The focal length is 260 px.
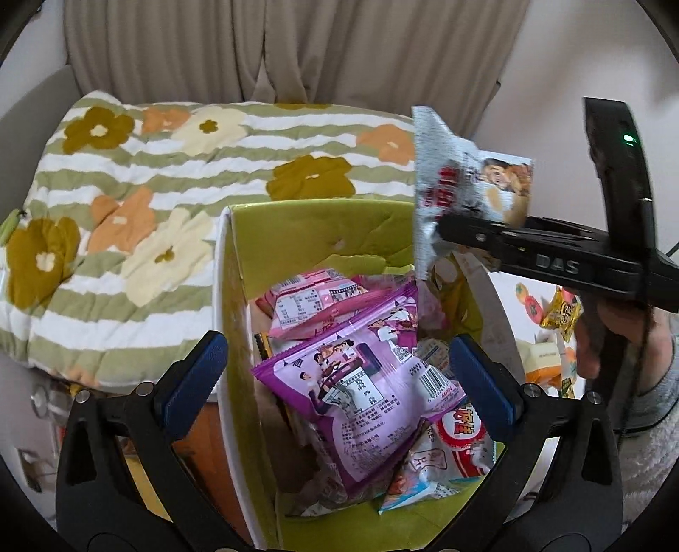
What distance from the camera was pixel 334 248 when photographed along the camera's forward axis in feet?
0.938

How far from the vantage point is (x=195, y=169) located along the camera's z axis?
0.639 m

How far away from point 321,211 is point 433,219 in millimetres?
120

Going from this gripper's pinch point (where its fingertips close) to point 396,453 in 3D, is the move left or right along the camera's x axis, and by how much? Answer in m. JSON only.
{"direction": "right", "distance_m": 0.034}

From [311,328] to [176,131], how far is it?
0.880m

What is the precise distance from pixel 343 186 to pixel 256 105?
21.42 inches

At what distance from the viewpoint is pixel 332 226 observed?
26.4 cm

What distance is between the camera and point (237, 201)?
60.5 centimetres

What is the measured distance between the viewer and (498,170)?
0.141 metres

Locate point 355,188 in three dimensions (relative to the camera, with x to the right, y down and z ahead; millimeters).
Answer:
(38, -210, 719)

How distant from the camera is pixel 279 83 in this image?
0.820m

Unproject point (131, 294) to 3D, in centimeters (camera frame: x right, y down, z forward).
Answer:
(-42.7, 6.3, 40.7)

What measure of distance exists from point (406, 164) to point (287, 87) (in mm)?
549

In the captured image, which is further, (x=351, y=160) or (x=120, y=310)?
(x=351, y=160)

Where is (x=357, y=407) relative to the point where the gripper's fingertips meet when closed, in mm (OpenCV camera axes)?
(9, 50, 8)

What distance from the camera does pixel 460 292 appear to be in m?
0.278

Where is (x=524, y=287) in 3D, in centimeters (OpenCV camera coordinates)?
(34.4, 4.5, 40.9)

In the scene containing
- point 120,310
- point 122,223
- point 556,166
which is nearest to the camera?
point 120,310

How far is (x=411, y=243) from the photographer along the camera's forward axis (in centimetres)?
32.3

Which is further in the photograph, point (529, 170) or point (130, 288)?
point (130, 288)

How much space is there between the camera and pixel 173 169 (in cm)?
61.8

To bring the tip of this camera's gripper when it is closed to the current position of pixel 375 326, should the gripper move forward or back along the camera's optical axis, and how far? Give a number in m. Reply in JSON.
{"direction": "forward", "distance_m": 0.039}

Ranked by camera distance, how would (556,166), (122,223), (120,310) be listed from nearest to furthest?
(120,310) → (122,223) → (556,166)

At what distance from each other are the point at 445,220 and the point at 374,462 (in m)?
0.159

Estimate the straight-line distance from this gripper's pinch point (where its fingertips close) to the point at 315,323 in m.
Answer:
0.079

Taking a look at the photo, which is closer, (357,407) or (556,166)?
(357,407)

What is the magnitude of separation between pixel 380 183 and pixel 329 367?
0.688m
